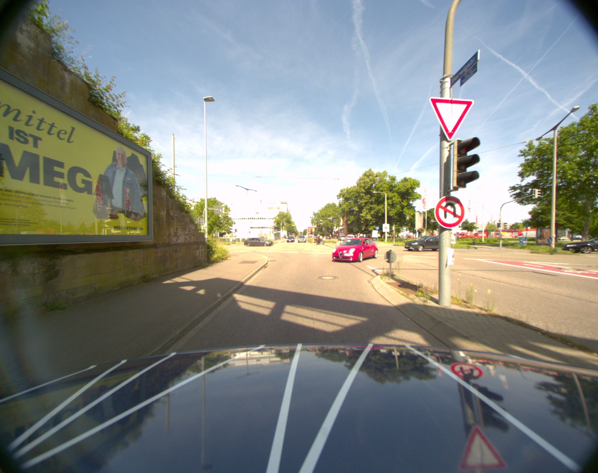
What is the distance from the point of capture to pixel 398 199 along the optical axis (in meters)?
57.2

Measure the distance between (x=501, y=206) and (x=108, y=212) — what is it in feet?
111

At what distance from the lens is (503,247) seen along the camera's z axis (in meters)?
26.1

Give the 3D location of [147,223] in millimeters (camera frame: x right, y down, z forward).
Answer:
(-4709, -465, 6454)

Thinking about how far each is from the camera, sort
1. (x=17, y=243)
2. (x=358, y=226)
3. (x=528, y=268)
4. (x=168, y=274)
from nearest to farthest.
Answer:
(x=17, y=243), (x=168, y=274), (x=528, y=268), (x=358, y=226)

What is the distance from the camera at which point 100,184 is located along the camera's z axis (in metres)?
5.02

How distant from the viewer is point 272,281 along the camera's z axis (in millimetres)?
7998

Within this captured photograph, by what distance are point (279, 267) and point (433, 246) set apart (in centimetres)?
1634

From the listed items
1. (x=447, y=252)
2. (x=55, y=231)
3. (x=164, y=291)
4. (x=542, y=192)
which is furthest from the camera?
(x=542, y=192)

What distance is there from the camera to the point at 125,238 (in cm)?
578

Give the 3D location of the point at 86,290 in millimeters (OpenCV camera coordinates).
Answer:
(-4969, 1200, 4890)

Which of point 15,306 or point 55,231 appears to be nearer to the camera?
point 15,306

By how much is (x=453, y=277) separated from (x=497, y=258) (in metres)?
9.72

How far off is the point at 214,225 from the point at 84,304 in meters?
70.3

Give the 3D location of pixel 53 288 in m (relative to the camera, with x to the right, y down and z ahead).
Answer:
(-4.95, 1.00, 4.21)

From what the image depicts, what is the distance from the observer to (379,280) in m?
6.72

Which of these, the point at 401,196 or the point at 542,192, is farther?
the point at 401,196

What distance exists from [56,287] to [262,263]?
346 inches

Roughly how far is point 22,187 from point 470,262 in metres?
17.6

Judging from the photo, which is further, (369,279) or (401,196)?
(401,196)

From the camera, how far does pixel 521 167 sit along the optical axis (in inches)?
1029

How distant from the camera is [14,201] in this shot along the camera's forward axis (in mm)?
3520

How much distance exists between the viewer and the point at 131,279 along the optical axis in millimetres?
6177
